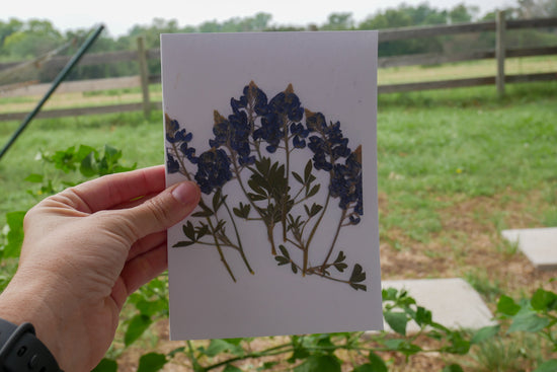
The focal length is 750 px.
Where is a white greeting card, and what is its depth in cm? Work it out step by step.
Location: (273, 183)
Endpoints: (267, 34), (276, 332)
Apparent span = sqrt((276 - 267)^2 + (332 - 34)^2) = 298 px
Real span ≈ 17.5 cm
Distance from the camera = focal length * real span / apparent span = 750 * 17.5 / 298 = 44.0 cm
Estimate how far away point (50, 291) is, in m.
0.390
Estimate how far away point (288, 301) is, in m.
0.443
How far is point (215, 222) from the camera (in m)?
0.439
